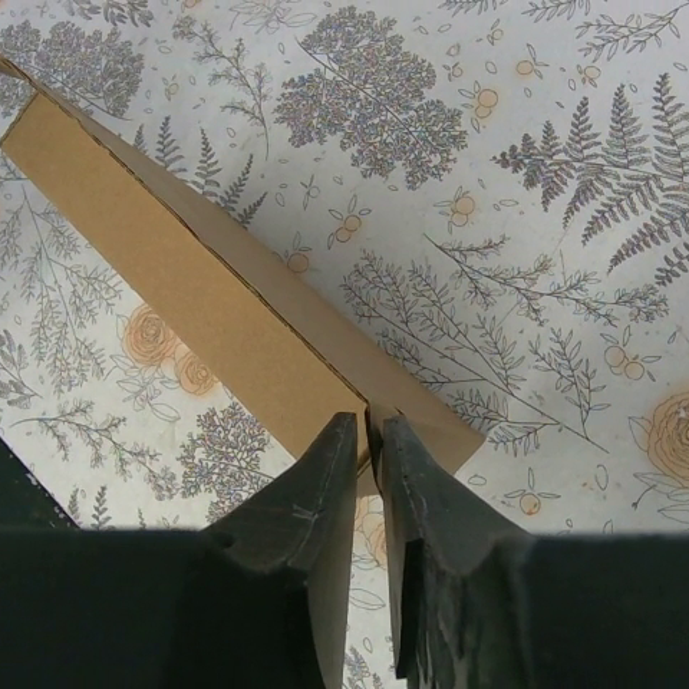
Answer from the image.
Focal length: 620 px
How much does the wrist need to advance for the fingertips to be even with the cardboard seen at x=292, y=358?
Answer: 3.3 cm.
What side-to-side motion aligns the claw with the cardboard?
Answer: Left 2.3 cm.
